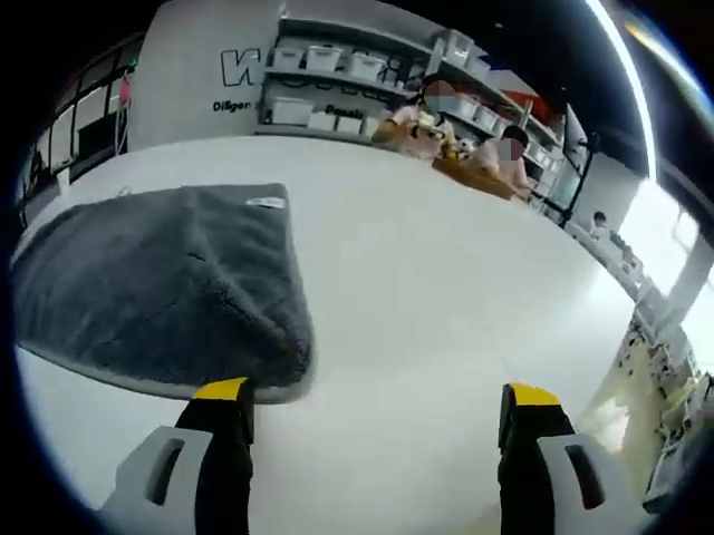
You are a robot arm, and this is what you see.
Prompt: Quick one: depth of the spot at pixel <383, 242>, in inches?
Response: Roughly 11.4 inches from the viewpoint.

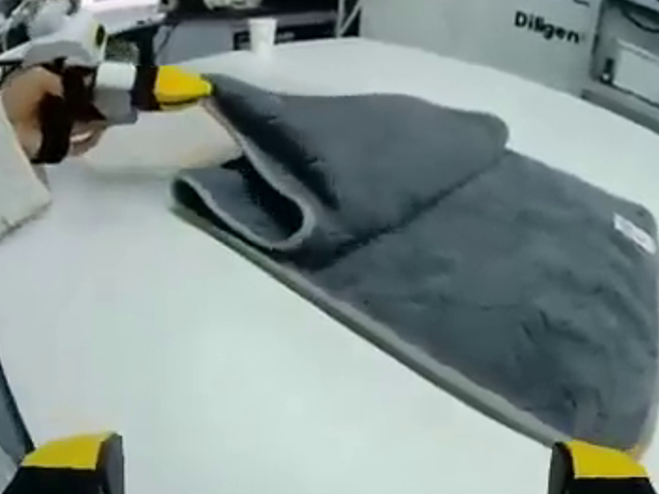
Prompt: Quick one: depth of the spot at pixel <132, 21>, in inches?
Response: Roughly 21.9 inches from the viewpoint.

